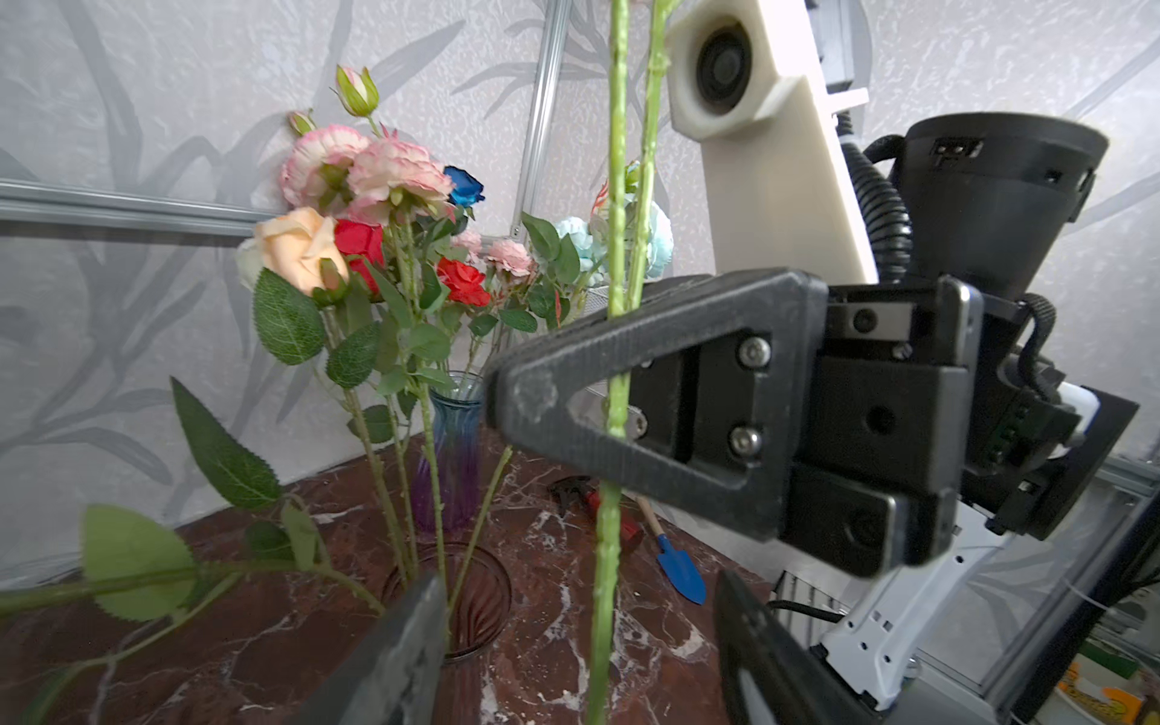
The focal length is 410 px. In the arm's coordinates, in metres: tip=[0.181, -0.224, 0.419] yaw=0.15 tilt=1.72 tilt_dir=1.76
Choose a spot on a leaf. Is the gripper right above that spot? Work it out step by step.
Leaf: pixel (287, 321)
Going straight down, the gripper lands at: (574, 596)
Error right in the image: about -0.178 m
Error up in the image: about 0.176 m
Image right, in the arm's axes = (cos(yaw), sin(yaw)) = (cos(0.15), sin(0.15)) = (0.989, 0.149)
Image up, in the arm's axes = (-sin(yaw), cos(yaw)) = (-0.149, 0.989)
Move = error right * image right + error up * image up = -0.178 * (0.989, 0.149) + 0.176 * (-0.149, 0.989) = (-0.202, 0.148) m
Target = tip + move = (0.181, -0.224) + (-0.202, 0.148) = (-0.021, -0.076) m
Length of the move = sqrt((-0.202)^2 + 0.148^2) = 0.250 m
Lined up (within 0.02 m)? 0.250 >= 0.02, so no
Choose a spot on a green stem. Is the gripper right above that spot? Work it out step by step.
Green stem: pixel (328, 313)
Going straight down, the gripper lands at: (574, 596)
Error right in the image: about -0.168 m
Error up in the image: about 0.201 m
Image right, in the arm's axes = (cos(yaw), sin(yaw)) = (cos(0.15), sin(0.15)) = (0.989, 0.149)
Image up, in the arm's axes = (-sin(yaw), cos(yaw)) = (-0.149, 0.989)
Move = error right * image right + error up * image up = -0.168 * (0.989, 0.149) + 0.201 * (-0.149, 0.989) = (-0.196, 0.174) m
Target = tip + move = (0.181, -0.224) + (-0.196, 0.174) = (-0.015, -0.050) m
Length of the move = sqrt((-0.196)^2 + 0.174^2) = 0.262 m
Lined up (within 0.02 m)? 0.262 >= 0.02, so no
